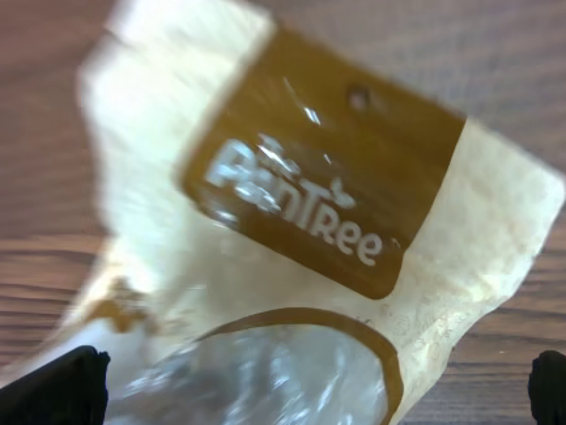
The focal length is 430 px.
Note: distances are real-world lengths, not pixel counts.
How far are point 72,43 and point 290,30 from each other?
0.280ft

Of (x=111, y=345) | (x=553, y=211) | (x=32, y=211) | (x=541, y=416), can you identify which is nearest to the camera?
(x=541, y=416)

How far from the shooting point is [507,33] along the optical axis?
138 millimetres

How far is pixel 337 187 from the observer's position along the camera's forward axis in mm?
137

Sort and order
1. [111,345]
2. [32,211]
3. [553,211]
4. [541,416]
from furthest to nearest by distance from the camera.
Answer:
[32,211] > [111,345] > [553,211] > [541,416]

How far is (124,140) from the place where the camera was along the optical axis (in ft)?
0.517

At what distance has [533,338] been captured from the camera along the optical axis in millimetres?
140

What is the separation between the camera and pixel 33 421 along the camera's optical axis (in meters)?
0.073

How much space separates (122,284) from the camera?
0.529 ft

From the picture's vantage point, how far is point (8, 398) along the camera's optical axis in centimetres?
7.1

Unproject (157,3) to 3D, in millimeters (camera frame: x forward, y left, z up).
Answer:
(158, 44, 75)

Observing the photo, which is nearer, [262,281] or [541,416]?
[541,416]

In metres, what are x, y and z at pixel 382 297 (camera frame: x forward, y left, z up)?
(0.137, -0.033, -0.028)

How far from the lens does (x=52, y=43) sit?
0.565 ft

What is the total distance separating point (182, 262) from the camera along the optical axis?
0.152 meters

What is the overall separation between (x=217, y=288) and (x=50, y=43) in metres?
0.115

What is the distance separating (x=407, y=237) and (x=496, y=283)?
35 mm

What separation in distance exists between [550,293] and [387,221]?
0.213 feet

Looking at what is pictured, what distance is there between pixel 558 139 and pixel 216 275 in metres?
0.127

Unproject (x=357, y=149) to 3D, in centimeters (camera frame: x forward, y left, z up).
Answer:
(13.6, -2.5, 2.0)

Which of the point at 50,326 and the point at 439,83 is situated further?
the point at 50,326

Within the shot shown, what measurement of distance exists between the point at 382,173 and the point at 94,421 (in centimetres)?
10.0

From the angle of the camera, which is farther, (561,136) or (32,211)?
(32,211)
